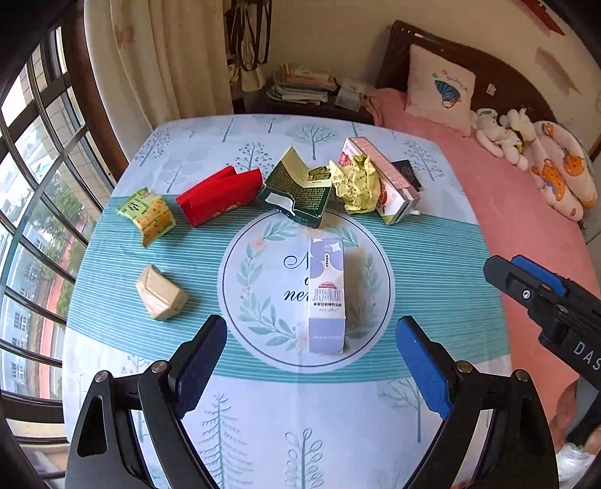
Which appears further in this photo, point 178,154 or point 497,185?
point 497,185

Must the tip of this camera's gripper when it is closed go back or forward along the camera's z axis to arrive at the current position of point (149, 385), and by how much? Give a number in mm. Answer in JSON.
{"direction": "back", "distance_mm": 72}

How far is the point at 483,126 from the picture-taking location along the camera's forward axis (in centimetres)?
87.3

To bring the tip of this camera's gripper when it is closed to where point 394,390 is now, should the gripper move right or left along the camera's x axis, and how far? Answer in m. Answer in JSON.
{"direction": "right", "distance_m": 0.097}

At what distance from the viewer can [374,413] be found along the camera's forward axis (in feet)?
0.706

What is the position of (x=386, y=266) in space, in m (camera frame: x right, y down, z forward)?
(0.099, 0.014, 0.300)

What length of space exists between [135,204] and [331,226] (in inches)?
11.51

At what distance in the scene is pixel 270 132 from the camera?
41.2 centimetres

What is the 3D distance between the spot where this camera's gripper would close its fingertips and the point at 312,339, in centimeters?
10.3

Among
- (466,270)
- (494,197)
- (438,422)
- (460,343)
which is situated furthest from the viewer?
(494,197)

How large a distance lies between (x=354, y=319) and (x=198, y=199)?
24.1cm

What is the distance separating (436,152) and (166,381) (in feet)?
2.025

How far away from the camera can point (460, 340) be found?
26.4 centimetres

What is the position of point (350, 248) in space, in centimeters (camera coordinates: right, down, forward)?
(5.0, -0.9, 30.6)

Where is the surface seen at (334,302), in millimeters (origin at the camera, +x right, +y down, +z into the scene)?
(22, 47, 230)

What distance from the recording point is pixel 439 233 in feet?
1.125

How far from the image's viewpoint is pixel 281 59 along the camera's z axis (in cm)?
88.0

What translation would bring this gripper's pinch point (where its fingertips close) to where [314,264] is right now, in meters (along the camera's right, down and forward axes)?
(0.002, -0.025, 0.121)

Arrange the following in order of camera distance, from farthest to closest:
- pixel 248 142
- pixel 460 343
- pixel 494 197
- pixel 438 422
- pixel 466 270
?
pixel 494 197 > pixel 248 142 > pixel 466 270 > pixel 460 343 > pixel 438 422

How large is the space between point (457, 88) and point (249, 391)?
130.8cm

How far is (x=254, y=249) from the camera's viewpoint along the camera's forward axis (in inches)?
11.31

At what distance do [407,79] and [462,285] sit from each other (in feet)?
3.604

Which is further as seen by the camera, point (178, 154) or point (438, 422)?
point (178, 154)

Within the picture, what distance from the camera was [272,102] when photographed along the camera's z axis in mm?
828

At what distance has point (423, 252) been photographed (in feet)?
1.053

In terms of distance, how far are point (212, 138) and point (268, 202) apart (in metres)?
0.243

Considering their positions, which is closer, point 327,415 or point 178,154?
point 327,415
